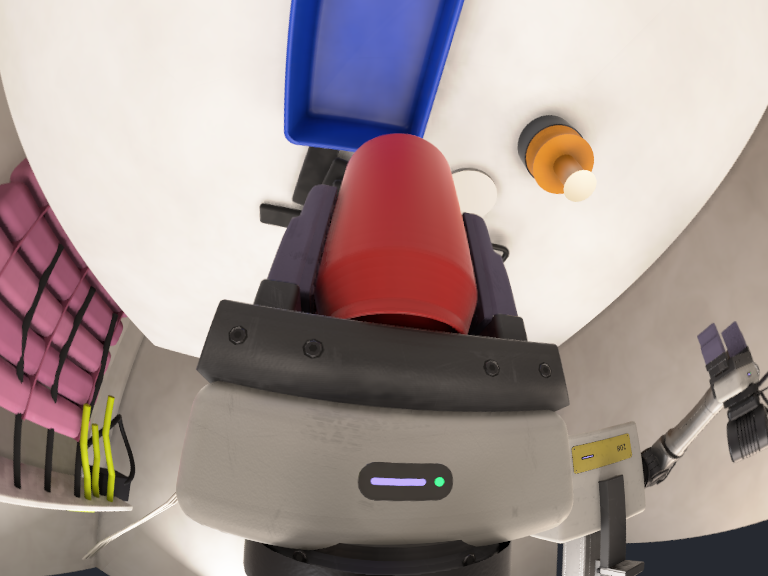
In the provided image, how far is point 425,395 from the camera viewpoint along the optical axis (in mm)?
61

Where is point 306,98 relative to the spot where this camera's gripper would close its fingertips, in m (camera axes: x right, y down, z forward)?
(-0.094, -0.194, 0.155)

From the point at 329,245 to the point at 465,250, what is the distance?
41 mm

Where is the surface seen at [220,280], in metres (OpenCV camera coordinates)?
(-0.370, -0.017, 0.595)

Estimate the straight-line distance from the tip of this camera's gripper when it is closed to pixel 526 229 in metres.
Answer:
0.40

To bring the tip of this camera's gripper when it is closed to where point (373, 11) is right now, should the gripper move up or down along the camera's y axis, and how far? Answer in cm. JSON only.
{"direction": "up", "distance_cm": 25.9}

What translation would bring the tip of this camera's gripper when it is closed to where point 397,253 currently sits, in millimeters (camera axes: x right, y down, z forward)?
(-1, 17, -56)

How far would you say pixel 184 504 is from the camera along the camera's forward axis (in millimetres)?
37

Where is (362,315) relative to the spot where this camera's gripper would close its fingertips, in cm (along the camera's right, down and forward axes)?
(-0.9, 3.2, -6.0)

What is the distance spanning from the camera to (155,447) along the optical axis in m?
1.44

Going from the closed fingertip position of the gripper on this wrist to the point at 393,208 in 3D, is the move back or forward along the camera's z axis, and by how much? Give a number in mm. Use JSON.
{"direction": "back", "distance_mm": 46}

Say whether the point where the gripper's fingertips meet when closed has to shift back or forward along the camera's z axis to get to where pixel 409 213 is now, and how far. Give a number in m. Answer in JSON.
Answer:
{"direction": "back", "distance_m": 0.048}

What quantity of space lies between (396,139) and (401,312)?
8.1cm

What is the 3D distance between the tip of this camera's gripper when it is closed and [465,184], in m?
0.30

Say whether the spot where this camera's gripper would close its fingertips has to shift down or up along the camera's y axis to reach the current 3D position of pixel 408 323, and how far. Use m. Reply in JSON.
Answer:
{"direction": "down", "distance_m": 0.035}

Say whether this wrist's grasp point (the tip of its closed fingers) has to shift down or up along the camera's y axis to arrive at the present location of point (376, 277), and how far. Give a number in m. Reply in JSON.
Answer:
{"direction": "down", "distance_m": 0.023}

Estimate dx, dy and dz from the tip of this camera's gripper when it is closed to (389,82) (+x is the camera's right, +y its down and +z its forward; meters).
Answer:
(0.002, -0.206, 0.146)

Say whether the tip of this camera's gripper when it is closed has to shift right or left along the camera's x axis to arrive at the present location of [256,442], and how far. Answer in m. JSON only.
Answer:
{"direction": "left", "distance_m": 0.028}

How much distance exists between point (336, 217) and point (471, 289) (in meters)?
0.05

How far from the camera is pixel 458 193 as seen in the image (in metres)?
0.39
